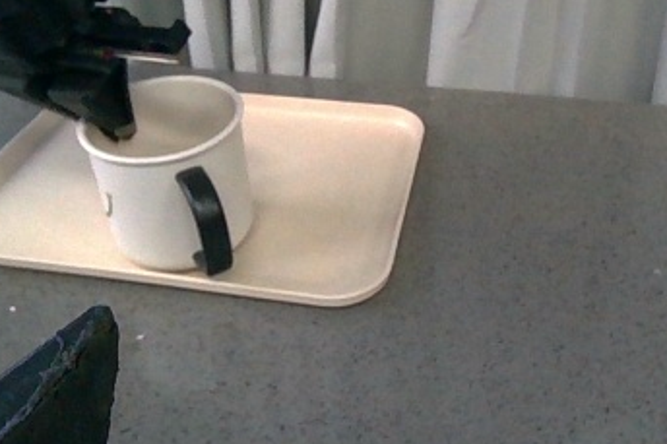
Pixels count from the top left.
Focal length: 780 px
The gripper's remaining advance to be level with the mug is 284 millimetres.
With the gripper as reference, the mug sits to the left.
